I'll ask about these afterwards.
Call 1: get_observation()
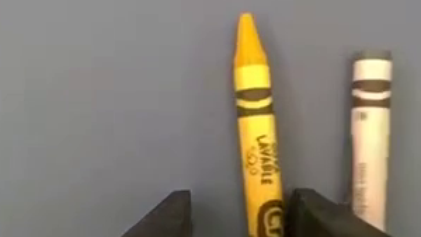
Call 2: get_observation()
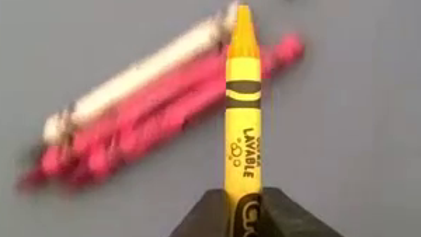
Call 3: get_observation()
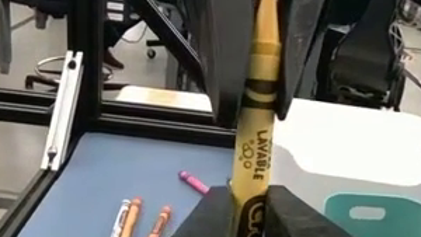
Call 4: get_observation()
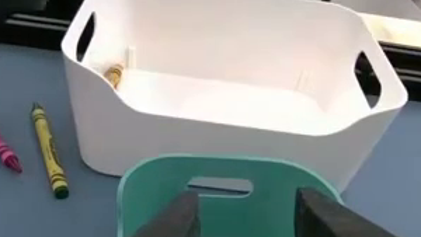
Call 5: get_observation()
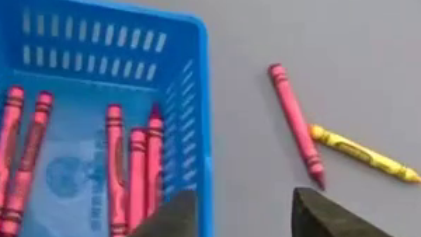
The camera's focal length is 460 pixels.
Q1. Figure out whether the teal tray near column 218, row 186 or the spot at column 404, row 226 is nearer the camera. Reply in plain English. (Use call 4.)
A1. The teal tray near column 218, row 186 is in front.

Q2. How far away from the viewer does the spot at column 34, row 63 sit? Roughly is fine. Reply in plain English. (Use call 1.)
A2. Looks like 11 cm.

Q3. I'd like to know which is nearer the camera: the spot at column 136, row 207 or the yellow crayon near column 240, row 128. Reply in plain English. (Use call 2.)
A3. The closer one is the yellow crayon near column 240, row 128.

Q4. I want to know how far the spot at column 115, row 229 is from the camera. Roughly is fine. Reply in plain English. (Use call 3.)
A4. Maybe 41 cm.

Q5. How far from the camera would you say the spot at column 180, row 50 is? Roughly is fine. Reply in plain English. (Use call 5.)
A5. Approximately 25 cm.

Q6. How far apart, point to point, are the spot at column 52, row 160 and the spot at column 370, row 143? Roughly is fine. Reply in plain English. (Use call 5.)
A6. 21 cm or so.

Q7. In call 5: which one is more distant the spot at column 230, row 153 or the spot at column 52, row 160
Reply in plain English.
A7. That would be the spot at column 230, row 153.

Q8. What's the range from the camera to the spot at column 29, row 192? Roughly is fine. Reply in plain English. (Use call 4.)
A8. 26 cm from the camera.

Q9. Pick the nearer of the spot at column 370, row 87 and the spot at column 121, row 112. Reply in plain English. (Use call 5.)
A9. The spot at column 121, row 112 is in front.

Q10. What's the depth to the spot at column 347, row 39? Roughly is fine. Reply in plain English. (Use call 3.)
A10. Roughly 55 cm from the viewpoint.

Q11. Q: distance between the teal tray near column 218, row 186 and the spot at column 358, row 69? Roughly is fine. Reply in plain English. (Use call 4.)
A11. Straight line: 17 cm.

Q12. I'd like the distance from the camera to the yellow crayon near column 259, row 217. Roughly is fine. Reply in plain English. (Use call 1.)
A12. 10 cm from the camera.

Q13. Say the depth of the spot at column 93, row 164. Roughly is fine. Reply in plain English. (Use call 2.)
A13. 14 cm from the camera.

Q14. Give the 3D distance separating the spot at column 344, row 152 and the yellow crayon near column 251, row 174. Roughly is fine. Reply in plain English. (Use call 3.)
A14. Around 49 cm.

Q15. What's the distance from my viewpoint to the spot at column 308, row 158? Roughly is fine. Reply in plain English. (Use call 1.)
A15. Depth: 11 cm.

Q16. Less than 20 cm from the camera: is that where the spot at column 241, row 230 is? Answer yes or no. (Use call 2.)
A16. Yes

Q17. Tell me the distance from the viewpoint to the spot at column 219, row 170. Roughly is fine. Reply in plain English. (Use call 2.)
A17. 15 cm.

